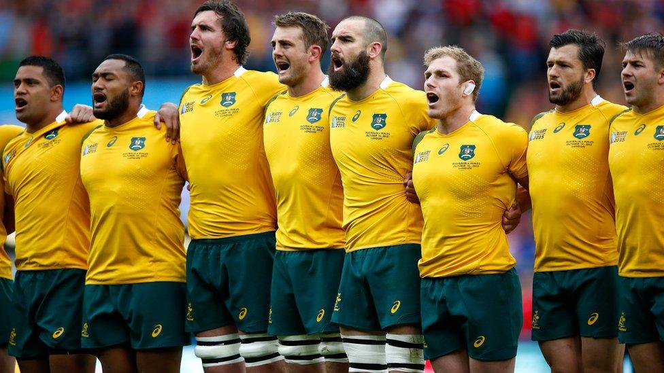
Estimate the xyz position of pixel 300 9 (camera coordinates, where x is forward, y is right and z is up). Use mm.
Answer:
(36219, -530, 2964)

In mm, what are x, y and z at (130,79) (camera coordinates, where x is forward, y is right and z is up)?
(17781, -1659, 879)

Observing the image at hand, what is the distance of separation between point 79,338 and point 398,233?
348 centimetres

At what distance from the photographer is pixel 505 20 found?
34.7 m

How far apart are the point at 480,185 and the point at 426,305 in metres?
0.93

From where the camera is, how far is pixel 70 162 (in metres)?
18.2

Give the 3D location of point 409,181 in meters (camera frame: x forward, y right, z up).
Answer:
(15.80, 0.56, 0.03)

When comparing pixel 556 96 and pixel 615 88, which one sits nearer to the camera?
pixel 556 96

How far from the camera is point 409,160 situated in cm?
1605

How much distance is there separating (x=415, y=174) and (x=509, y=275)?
1009 millimetres

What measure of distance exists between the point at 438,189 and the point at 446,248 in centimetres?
44

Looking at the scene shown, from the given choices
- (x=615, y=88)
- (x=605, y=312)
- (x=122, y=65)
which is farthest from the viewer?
(x=615, y=88)

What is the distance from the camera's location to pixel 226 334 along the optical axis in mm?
16875

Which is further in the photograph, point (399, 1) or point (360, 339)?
point (399, 1)

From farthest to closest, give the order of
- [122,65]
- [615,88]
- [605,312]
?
1. [615,88]
2. [122,65]
3. [605,312]

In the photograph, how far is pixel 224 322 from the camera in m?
16.9

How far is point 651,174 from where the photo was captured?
14.3 meters

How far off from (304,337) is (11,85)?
17670 mm

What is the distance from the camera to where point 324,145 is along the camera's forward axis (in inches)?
645

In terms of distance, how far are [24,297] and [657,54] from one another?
627 cm

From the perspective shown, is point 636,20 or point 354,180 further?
point 636,20

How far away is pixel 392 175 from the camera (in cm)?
1593

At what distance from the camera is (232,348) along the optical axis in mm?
16953
